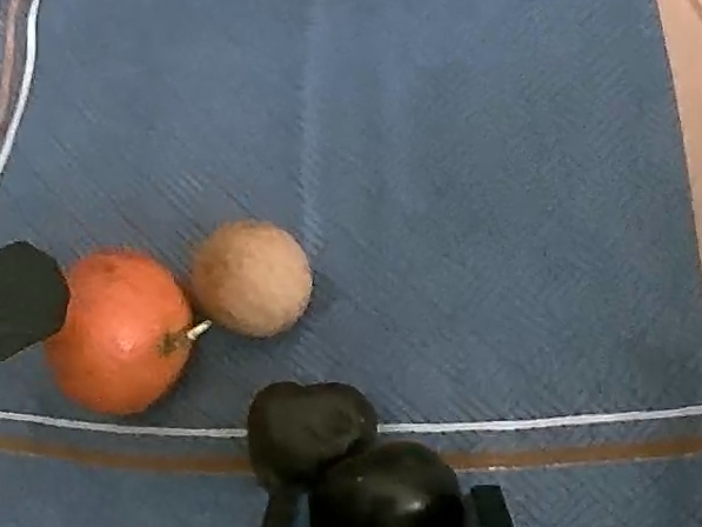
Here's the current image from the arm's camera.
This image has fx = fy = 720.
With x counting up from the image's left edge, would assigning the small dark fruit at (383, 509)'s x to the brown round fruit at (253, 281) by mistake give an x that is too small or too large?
too large
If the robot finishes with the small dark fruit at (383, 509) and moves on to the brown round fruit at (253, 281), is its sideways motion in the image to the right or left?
left
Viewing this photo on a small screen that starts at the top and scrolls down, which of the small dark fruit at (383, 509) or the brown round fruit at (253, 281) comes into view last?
the small dark fruit
